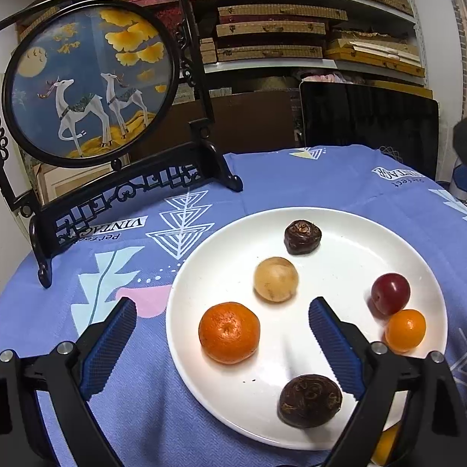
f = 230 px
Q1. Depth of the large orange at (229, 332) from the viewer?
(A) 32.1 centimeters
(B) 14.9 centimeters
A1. (B)

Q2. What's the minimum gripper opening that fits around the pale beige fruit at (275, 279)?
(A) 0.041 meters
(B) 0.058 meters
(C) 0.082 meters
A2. (A)

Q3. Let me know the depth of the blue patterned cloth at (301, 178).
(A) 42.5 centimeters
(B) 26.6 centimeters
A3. (A)

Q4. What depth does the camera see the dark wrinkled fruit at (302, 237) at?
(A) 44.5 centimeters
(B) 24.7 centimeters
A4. (B)

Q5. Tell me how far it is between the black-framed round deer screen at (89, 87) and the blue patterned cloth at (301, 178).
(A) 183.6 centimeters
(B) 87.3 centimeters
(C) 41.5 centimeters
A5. (C)

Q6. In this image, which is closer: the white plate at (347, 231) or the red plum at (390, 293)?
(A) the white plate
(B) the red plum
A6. (B)

